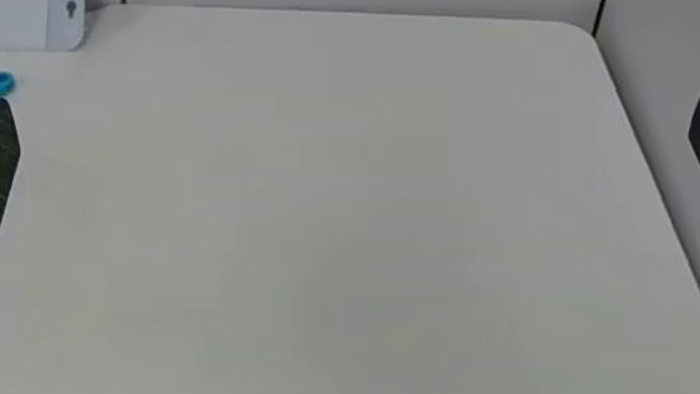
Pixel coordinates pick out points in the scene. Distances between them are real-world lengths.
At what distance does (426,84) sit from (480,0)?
10.8cm

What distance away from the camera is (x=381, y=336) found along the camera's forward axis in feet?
1.597

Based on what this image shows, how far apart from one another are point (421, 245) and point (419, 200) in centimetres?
3.9

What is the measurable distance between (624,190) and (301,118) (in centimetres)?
22.1

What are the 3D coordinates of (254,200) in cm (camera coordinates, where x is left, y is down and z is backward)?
(6.1, 0.2, -55.8)

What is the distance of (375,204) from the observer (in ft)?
1.849

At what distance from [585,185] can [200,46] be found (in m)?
0.303

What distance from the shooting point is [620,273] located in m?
0.535

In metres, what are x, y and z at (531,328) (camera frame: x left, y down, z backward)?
(-0.099, 0.072, -0.500)

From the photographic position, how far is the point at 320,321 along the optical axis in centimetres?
49.1

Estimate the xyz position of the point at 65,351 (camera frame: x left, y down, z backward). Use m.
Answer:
(0.151, 0.082, -0.463)

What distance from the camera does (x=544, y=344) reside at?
49.1 cm

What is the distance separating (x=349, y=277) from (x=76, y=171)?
0.194 metres

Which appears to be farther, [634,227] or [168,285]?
[634,227]

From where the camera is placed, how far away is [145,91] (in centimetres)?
63.3

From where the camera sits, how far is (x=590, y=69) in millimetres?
689

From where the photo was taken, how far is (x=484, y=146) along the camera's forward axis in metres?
0.612

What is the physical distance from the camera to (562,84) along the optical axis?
0.672m

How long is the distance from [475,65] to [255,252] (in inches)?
10.05
